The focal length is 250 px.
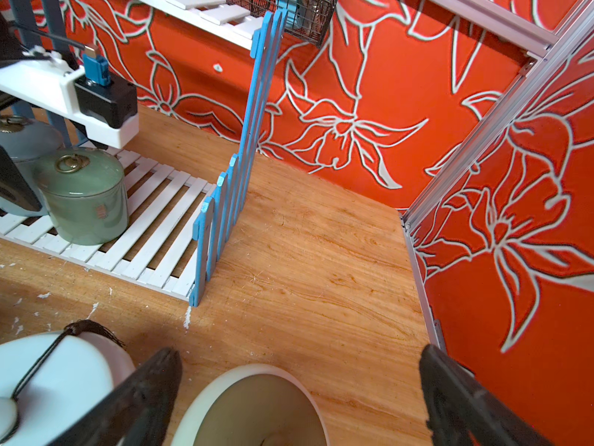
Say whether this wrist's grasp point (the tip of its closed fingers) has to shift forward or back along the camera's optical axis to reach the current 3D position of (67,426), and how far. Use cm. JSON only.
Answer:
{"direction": "forward", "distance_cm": 5.0}

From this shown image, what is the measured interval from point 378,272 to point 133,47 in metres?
0.698

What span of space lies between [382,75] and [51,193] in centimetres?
55.8

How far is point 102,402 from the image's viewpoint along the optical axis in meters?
0.068

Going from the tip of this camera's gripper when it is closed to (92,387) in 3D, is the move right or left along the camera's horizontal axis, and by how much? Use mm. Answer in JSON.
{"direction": "left", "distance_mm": 131}

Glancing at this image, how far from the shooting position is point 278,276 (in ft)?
1.329

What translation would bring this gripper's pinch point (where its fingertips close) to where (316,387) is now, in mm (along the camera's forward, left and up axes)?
(221, -24, -144)

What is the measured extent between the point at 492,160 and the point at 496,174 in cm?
3.5

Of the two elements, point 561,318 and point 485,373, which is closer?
point 561,318

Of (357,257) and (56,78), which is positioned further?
(357,257)

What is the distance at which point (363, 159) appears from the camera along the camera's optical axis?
62.1cm

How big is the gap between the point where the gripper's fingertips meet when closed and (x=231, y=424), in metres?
0.126

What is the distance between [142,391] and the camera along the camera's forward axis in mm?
75

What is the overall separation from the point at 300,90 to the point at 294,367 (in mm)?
502

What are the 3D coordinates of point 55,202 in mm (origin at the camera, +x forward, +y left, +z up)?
(265, 257, 21)

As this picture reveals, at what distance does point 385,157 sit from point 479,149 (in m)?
0.194

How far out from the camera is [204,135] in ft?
1.941

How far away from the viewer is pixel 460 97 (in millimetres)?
506

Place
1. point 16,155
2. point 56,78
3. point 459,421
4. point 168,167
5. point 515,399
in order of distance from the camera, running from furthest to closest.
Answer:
point 168,167 → point 515,399 → point 16,155 → point 56,78 → point 459,421

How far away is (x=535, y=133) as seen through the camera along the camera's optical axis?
42.7 cm

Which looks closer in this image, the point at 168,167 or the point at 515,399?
the point at 515,399

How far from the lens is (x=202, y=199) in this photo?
1.466ft

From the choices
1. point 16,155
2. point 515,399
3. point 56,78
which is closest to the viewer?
point 56,78

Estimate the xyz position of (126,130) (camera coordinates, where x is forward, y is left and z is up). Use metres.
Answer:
(0.226, 0.156, 0.079)

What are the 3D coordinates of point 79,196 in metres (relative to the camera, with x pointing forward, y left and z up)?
(0.265, 0.231, 0.027)

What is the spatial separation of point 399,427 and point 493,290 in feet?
0.850

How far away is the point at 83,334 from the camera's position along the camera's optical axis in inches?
7.32
